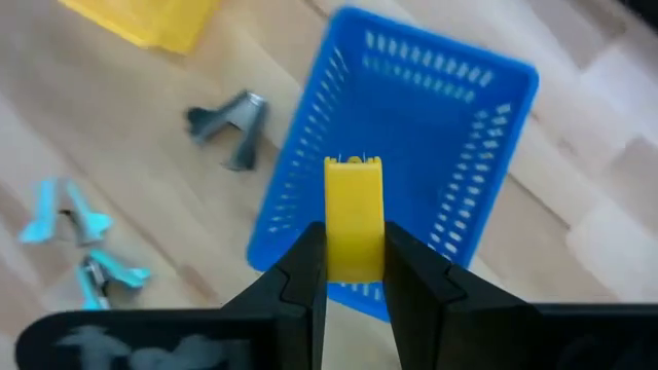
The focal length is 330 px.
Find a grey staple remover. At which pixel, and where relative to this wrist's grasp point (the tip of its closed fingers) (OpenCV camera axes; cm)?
(227, 119), offset (-7.8, -6.2, 11.6)

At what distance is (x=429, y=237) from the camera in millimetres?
225

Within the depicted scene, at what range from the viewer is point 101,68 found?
25.4cm

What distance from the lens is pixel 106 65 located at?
0.833 feet

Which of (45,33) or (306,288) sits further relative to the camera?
(45,33)

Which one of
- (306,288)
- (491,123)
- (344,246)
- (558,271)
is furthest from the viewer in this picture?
(558,271)

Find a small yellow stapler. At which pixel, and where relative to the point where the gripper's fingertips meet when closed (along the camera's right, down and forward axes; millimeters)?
(354,215), offset (-3, -10, -14)

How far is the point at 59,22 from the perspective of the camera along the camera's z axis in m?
0.257

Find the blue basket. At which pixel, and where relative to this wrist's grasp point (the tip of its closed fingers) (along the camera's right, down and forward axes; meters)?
(405, 163), offset (0.043, -0.032, 0.120)

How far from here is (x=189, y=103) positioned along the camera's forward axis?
9.73 inches

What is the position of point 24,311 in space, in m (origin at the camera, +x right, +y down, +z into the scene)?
(-0.239, 0.101, 0.262)

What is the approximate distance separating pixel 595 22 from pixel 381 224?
0.236 meters

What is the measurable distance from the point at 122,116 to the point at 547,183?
31.0cm

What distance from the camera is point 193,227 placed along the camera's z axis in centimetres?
24.8

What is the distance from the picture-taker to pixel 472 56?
0.596ft

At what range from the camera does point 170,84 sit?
249 millimetres

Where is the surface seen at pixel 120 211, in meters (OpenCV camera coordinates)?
(-0.157, 0.021, 0.253)

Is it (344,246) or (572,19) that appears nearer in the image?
(344,246)

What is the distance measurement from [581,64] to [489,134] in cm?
9.1

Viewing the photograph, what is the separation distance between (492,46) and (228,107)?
0.184 metres
